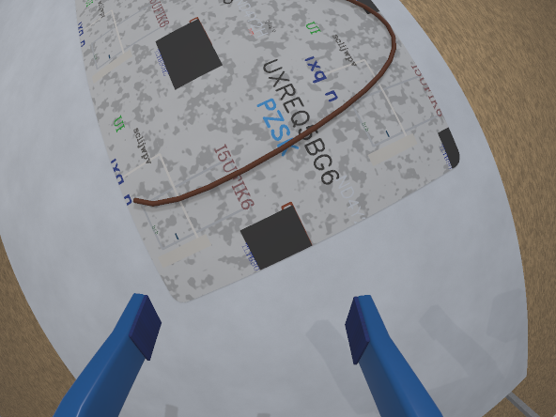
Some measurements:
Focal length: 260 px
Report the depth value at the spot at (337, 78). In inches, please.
7.5
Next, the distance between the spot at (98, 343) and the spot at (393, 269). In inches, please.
11.9
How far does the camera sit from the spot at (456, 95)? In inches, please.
7.6
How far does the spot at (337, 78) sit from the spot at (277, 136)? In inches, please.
2.8
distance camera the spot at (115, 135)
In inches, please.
7.6
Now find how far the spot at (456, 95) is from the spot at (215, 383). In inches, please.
14.2
